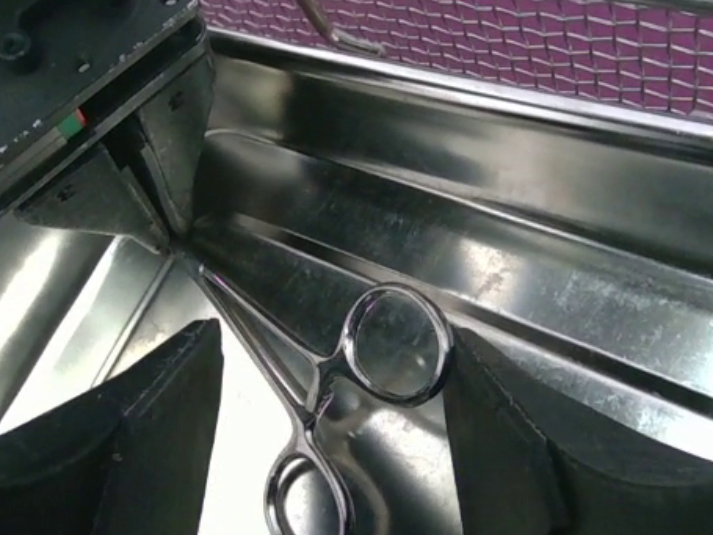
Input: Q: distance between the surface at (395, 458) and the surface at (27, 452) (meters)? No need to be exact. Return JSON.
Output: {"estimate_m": 0.09}
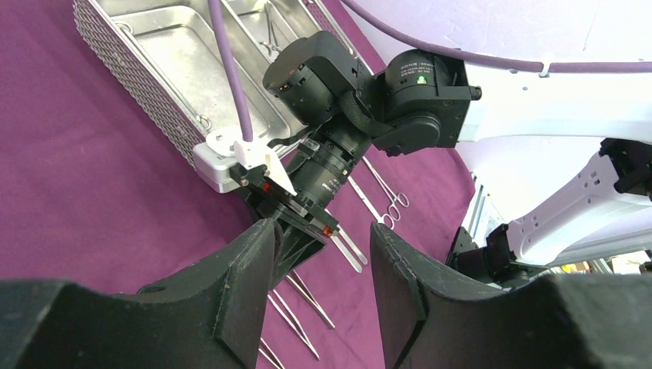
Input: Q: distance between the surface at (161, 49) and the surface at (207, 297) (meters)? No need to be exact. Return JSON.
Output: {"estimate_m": 0.41}
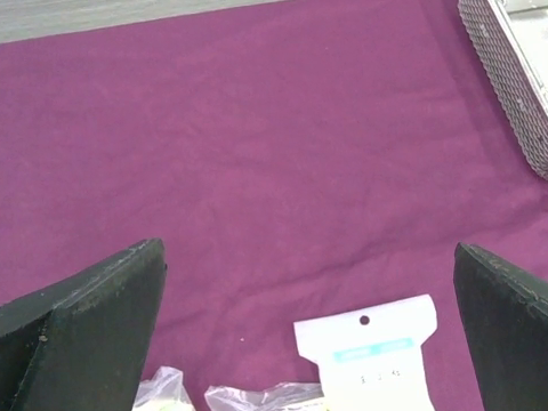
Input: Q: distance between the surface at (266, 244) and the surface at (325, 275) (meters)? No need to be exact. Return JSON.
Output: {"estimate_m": 0.06}
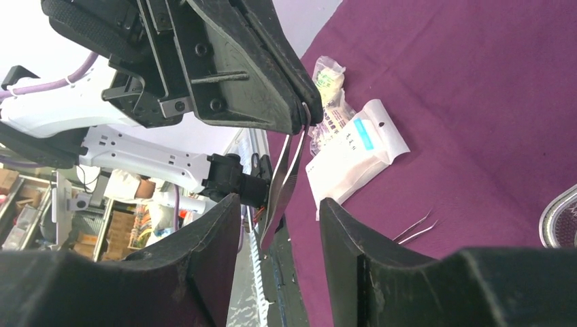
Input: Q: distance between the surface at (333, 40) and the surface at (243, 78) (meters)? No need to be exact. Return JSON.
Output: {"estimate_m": 0.53}
